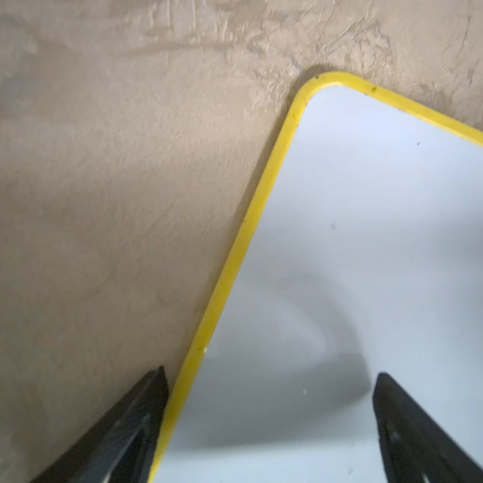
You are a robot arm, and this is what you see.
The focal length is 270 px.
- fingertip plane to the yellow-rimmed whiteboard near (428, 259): 28 millimeters
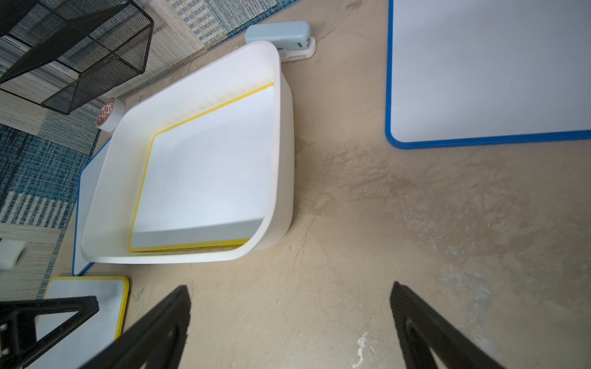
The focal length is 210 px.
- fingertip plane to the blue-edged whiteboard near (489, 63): 169 millimeters
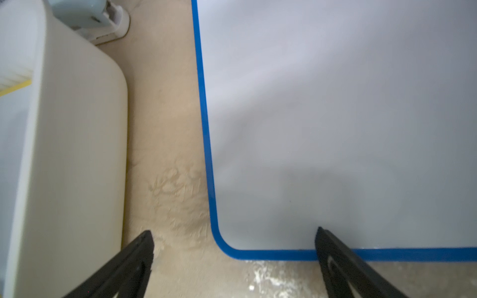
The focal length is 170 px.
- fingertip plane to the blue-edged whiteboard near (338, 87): 52 millimeters
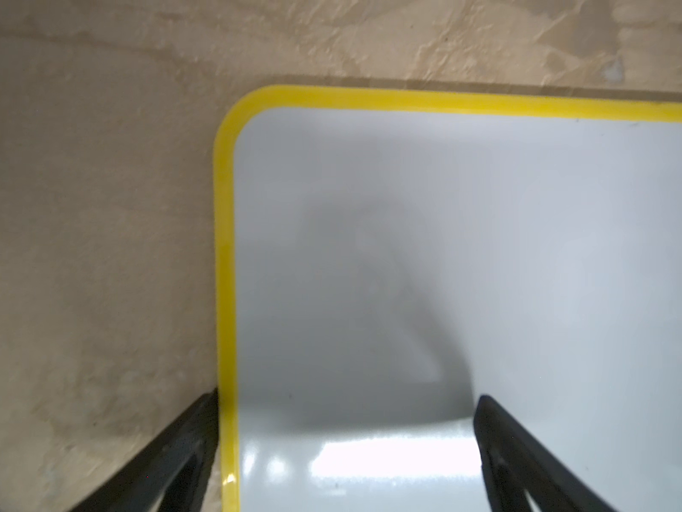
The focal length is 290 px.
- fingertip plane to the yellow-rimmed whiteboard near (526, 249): 14 millimeters
